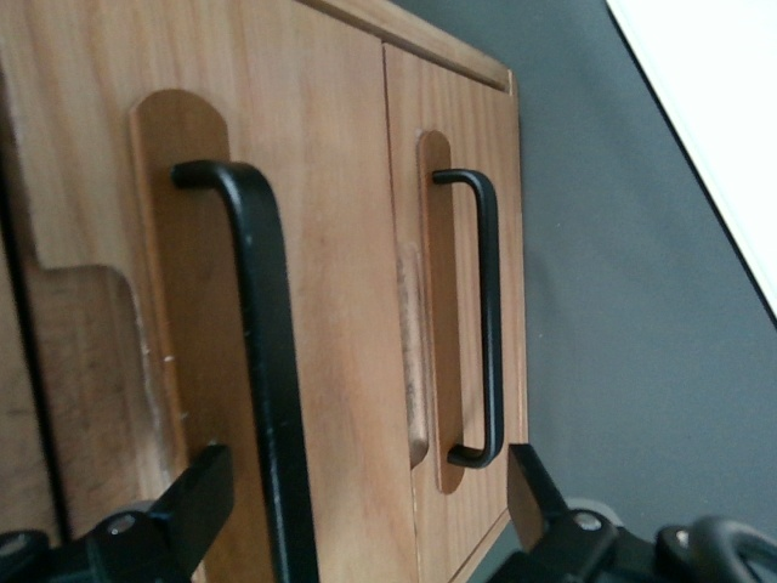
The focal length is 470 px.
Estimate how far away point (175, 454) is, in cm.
13.7
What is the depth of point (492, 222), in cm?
24.2
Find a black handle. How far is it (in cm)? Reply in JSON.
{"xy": [240, 185], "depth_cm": 12.1}
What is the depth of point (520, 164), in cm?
35.6
